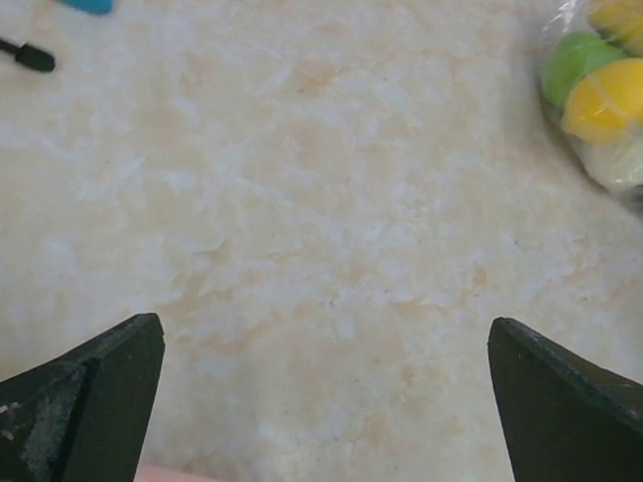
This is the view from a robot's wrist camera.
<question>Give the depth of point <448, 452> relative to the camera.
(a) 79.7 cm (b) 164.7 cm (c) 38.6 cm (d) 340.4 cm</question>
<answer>(c) 38.6 cm</answer>
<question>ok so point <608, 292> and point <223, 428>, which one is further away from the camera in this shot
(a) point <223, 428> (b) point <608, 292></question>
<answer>(b) point <608, 292></answer>
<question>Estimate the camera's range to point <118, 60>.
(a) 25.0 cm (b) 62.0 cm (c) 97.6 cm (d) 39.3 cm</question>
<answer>(d) 39.3 cm</answer>
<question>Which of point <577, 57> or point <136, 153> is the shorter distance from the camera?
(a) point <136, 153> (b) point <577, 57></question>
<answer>(a) point <136, 153></answer>
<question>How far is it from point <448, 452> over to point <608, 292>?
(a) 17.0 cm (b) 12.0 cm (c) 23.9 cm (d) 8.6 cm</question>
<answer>(c) 23.9 cm</answer>
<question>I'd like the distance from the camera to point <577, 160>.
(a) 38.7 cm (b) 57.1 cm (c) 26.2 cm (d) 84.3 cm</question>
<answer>(b) 57.1 cm</answer>
